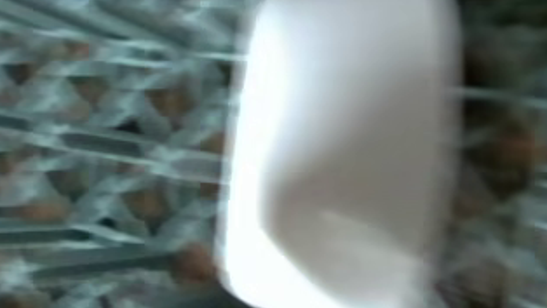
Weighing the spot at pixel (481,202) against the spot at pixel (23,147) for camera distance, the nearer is the spot at pixel (481,202).
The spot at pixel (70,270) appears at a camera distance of 30 centimeters.
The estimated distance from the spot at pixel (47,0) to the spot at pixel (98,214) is 13 centimeters.
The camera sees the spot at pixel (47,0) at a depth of 33 centimeters.
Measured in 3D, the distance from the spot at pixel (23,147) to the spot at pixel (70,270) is 8 centimeters.
